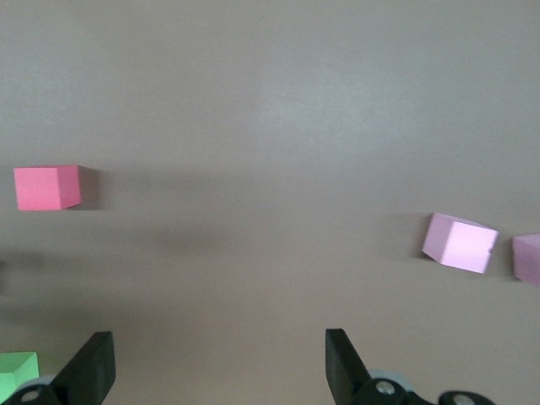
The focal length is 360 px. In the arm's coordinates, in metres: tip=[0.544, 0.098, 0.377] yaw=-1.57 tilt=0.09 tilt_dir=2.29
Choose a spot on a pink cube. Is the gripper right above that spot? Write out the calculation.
Pink cube: pixel (460, 243)
Spot straight below the gripper: (251, 200)
Error right in the image: about 0.284 m
Error up in the image: about -0.053 m
Image right, in the arm's axes = (cos(yaw), sin(yaw)) = (cos(-1.57), sin(-1.57)) = (0.001, -1.000)
Image up, in the arm's axes = (-sin(yaw), cos(yaw)) = (1.000, 0.001)
Move = error right * image right + error up * image up = 0.284 * (0.001, -1.000) + (-0.053) * (1.000, 0.001) = (-0.053, -0.284) m
Target = tip + move = (0.544, 0.098) + (-0.053, -0.284) = (0.491, -0.186) m
Distance to move = sqrt((-0.053)^2 + (-0.284)^2) = 0.289 m
Lined up (within 0.02 m)? 0.289 >= 0.02, so no
